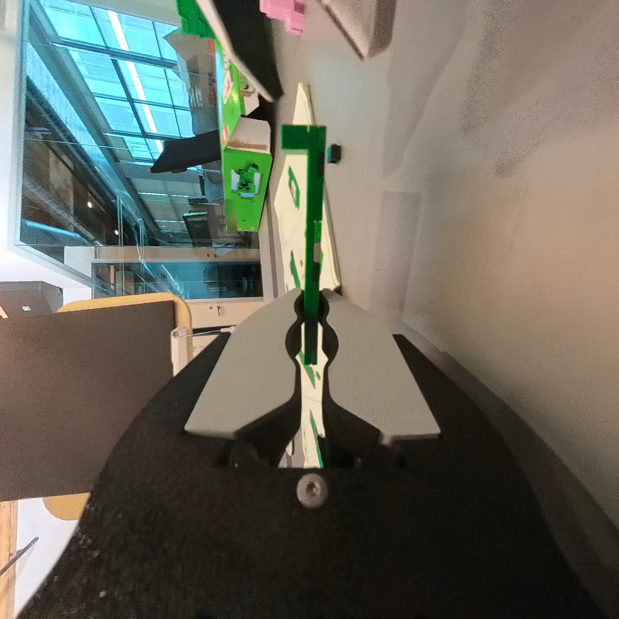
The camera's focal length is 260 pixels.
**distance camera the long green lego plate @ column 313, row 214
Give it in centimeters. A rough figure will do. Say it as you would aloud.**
ten centimetres

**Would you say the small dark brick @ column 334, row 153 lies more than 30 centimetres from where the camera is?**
no

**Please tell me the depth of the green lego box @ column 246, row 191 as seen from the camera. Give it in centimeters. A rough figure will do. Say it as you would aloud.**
forty-eight centimetres

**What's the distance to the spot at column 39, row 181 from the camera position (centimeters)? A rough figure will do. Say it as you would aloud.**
three hundred twenty-two centimetres

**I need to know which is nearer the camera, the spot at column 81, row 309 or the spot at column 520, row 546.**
the spot at column 520, row 546

